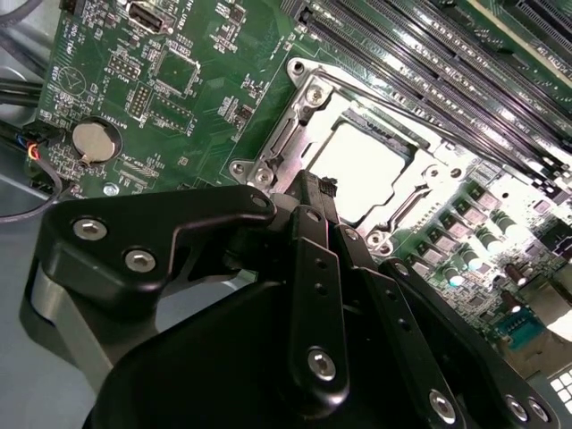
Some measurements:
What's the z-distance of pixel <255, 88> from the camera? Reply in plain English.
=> About 6.3 inches.
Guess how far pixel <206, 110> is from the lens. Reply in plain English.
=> Somewhere near 6.5 inches.
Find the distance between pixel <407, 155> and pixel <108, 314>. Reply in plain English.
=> Best guess: 5.7 inches.
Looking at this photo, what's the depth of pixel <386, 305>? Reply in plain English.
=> Estimated at 3.5 inches.
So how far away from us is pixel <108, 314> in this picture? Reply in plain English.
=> Depth: 2.7 inches.
